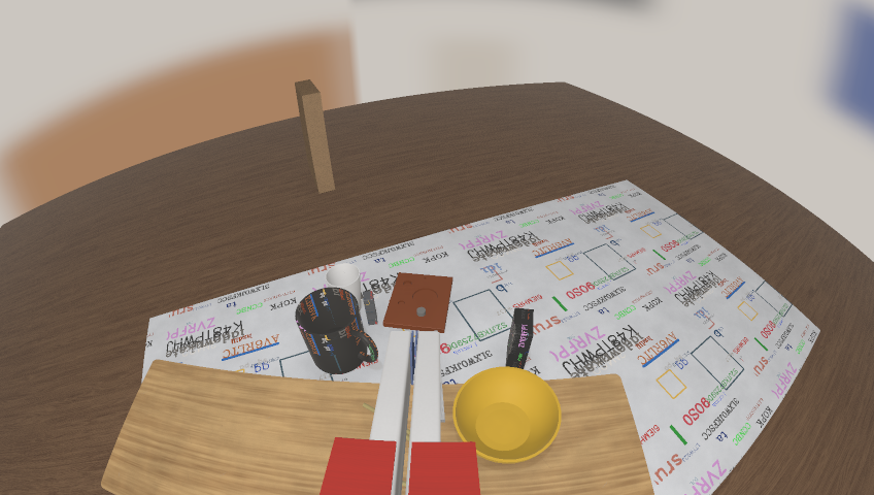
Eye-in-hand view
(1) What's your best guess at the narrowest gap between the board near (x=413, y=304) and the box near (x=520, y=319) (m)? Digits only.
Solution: 0.091
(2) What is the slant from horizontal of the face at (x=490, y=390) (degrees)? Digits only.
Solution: 50
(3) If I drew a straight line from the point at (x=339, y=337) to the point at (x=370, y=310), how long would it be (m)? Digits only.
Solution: 0.097
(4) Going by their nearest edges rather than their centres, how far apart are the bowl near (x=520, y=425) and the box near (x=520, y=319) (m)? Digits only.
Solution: 0.028
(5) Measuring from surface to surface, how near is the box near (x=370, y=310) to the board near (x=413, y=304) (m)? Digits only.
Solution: 0.009
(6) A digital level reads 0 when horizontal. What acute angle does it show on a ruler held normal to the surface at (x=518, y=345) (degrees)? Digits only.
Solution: 0
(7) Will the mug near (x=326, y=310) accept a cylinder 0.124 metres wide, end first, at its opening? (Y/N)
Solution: N.
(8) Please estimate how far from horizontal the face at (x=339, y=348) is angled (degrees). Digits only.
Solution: 89
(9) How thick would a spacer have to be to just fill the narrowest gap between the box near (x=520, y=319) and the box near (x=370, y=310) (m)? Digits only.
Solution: 0.189
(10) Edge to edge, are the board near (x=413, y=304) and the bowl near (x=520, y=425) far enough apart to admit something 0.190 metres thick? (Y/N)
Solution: N.
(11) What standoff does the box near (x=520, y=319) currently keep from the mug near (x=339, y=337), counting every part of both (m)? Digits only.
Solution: 0.162
